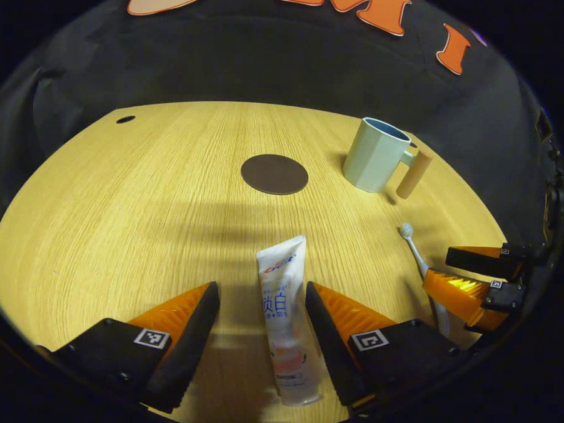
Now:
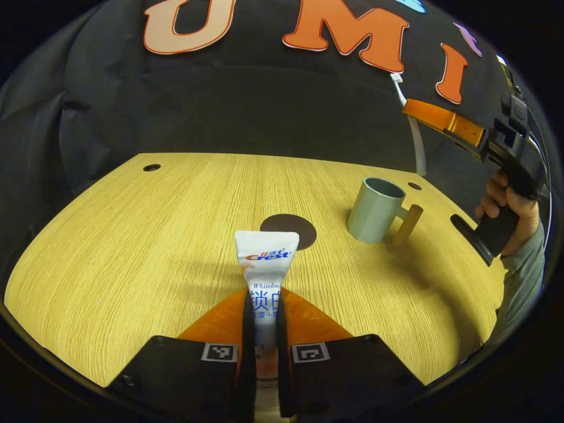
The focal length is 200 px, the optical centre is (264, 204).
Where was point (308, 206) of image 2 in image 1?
[297, 148]
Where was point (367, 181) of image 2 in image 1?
[367, 120]
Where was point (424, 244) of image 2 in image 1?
[426, 200]
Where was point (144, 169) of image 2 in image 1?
[117, 121]
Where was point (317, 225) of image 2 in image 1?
[308, 167]
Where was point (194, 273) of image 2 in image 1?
[158, 224]
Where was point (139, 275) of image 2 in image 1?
[97, 231]
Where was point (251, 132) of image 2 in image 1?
[234, 78]
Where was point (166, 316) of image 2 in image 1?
[122, 285]
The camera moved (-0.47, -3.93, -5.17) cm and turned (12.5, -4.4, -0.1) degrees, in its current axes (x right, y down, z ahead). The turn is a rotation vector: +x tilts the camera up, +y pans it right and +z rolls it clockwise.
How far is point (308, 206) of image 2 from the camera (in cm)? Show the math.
In image 1: (297, 148)
Lens distortion: too large to triangulate
Estimated depth ≈ 40.5 cm
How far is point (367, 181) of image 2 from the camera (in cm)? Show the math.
In image 1: (367, 120)
Lens distortion: too large to triangulate
Estimated depth ≈ 31.2 cm
